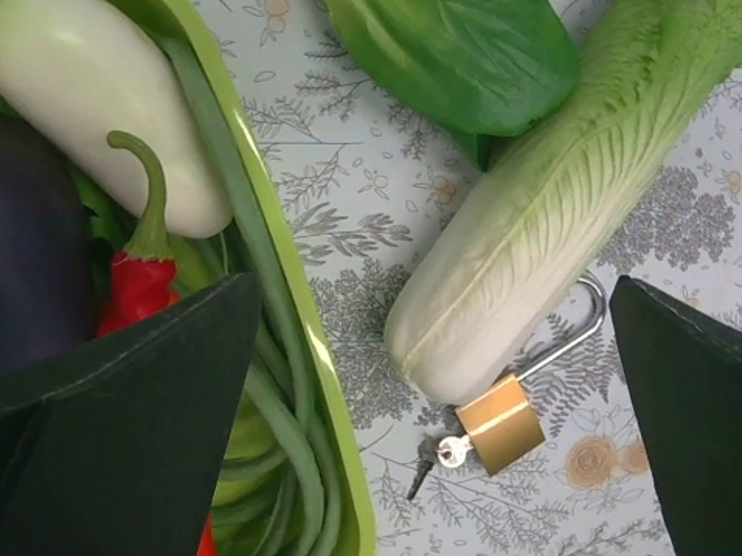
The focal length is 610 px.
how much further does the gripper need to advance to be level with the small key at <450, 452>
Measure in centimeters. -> About 5.2 cm
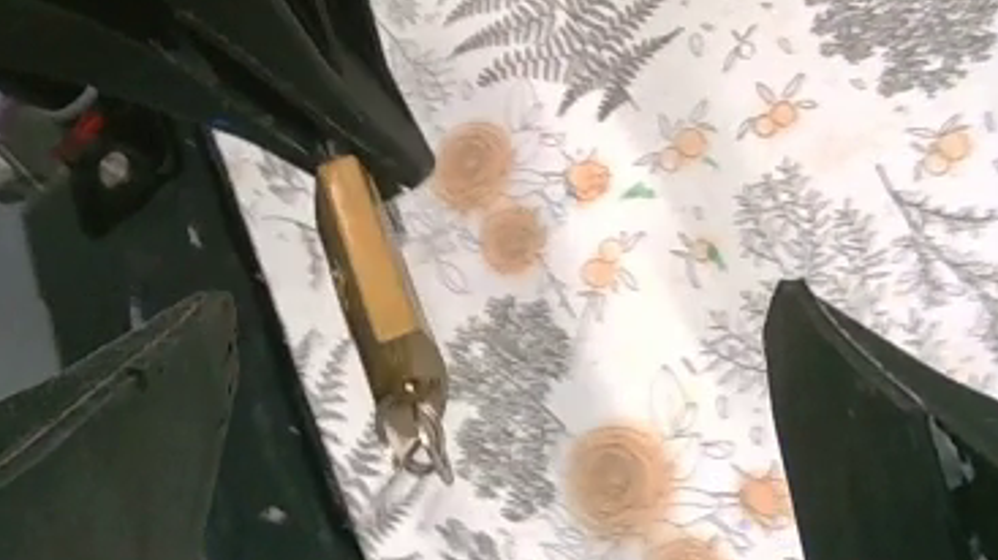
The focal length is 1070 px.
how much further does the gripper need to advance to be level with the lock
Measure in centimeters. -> About 4.4 cm
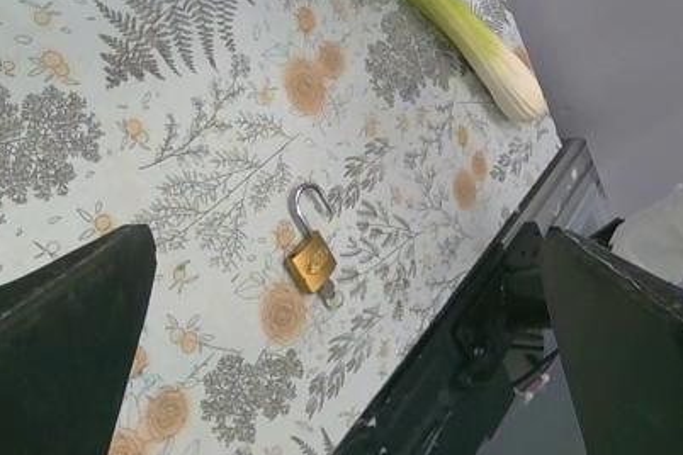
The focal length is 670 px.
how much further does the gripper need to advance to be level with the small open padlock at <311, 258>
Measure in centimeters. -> About 17.1 cm
